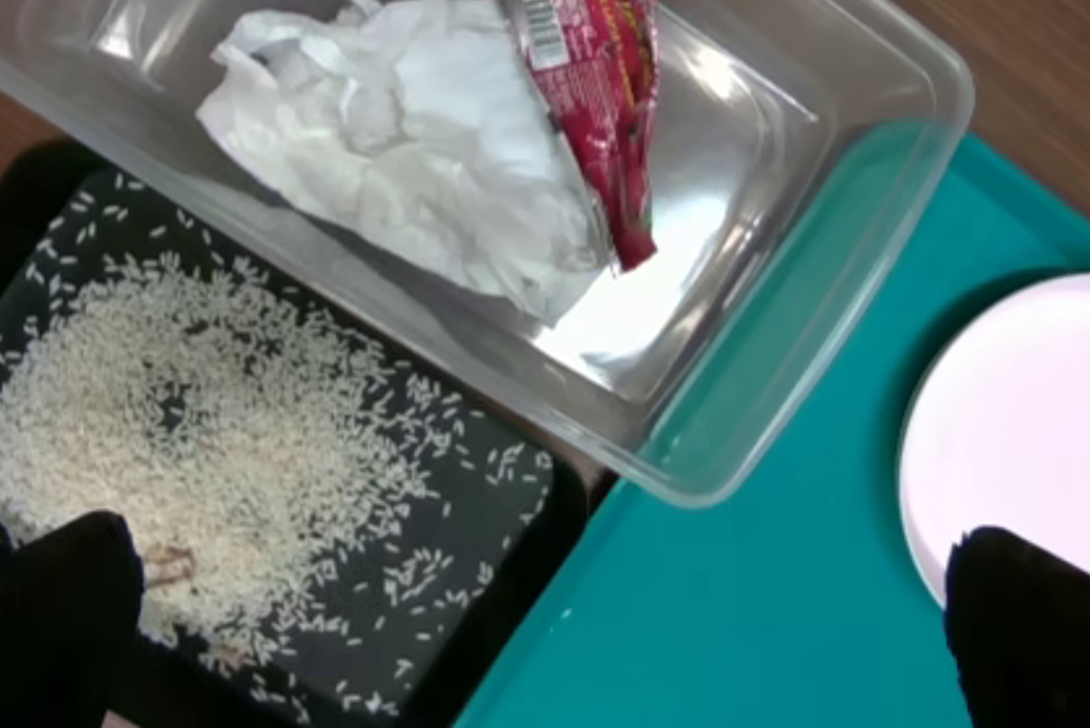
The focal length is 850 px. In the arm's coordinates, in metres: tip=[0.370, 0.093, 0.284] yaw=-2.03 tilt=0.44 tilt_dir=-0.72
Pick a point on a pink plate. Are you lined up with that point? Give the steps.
Pink plate: pixel (1086, 431)
Spot straight below the gripper: (472, 314)
Offset right in the picture ≈ 0.298 m
Offset up in the picture ≈ -0.058 m
Picture right, in the arm's axes = (cos(yaw), sin(yaw)) = (cos(-2.03), sin(-2.03)) = (-0.443, -0.896)
Picture up, in the arm's axes = (-sin(yaw), cos(yaw)) = (0.896, -0.443)
Move = offset right × picture right + offset up × picture up = 0.298 × (-0.443, -0.896) + (-0.058) × (0.896, -0.443) = (-0.184, -0.241) m
Goal = tip + move = (0.370, 0.093) + (-0.184, -0.241) = (0.186, -0.148) m
Length of the move = √((-0.184)² + (-0.241)²) = 0.303 m
Lined up (within 0.02 m)? 0.303 ≥ 0.02, so no
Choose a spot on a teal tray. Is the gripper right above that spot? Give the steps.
Teal tray: pixel (739, 611)
Spot straight below the gripper: (472, 314)
Offset right in the picture ≈ 0.127 m
Offset up in the picture ≈ -0.142 m
Picture right, in the arm's axes = (cos(yaw), sin(yaw)) = (cos(-2.03), sin(-2.03)) = (-0.443, -0.896)
Picture up, in the arm's axes = (-sin(yaw), cos(yaw)) = (0.896, -0.443)
Move = offset right × picture right + offset up × picture up = 0.127 × (-0.443, -0.896) + (-0.142) × (0.896, -0.443) = (-0.183, -0.051) m
Goal = tip + move = (0.370, 0.093) + (-0.183, -0.051) = (0.187, 0.042) m
Length of the move = √((-0.183)² + (-0.051)²) = 0.190 m
Lined up (within 0.02 m)? 0.190 ≥ 0.02, so no
